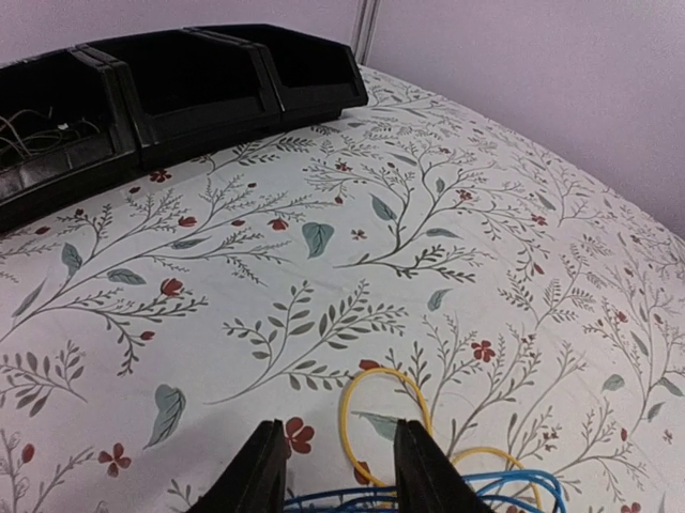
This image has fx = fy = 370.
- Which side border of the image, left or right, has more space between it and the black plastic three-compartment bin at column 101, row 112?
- Right
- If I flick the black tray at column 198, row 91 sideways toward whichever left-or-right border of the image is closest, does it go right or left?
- Left
